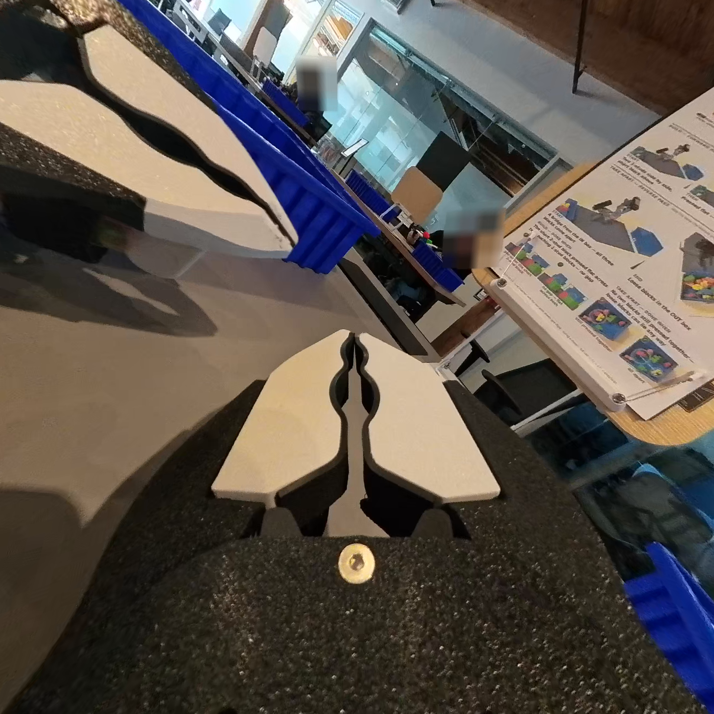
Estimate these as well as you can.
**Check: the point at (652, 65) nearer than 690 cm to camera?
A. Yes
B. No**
A

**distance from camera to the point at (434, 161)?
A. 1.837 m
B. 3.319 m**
A

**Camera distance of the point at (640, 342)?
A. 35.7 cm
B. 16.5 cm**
A

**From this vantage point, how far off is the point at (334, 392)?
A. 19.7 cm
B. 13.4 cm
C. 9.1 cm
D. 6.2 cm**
C

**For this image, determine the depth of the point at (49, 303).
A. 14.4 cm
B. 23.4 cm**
A

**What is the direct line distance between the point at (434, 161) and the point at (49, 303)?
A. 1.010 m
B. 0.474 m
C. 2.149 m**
C

